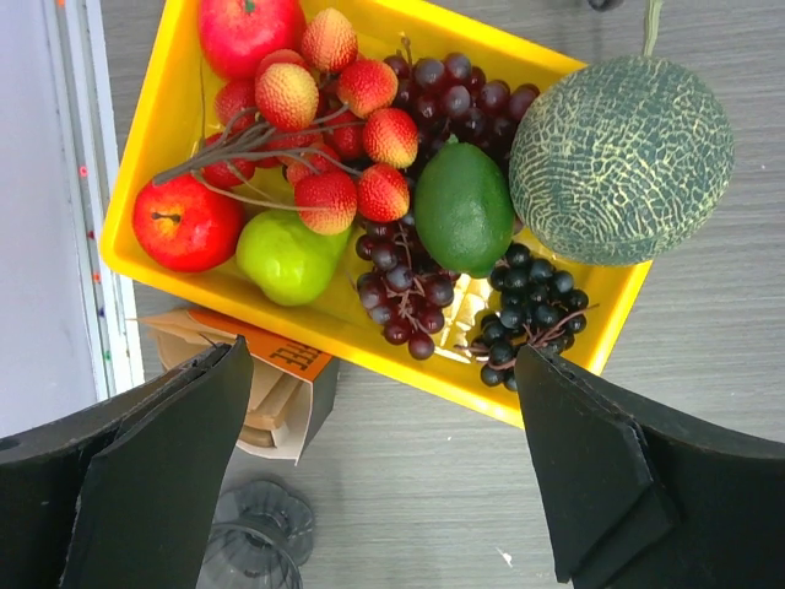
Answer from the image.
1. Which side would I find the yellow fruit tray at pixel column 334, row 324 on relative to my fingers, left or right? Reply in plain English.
In this image, the yellow fruit tray sits on the gripper's left.
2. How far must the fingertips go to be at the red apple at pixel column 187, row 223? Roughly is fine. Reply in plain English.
The gap between the jaw tips and the red apple at pixel column 187, row 223 is about 241 millimetres.
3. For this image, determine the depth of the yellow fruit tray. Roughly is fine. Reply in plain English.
Seen from the camera, the yellow fruit tray lies at a depth of 375 millimetres.
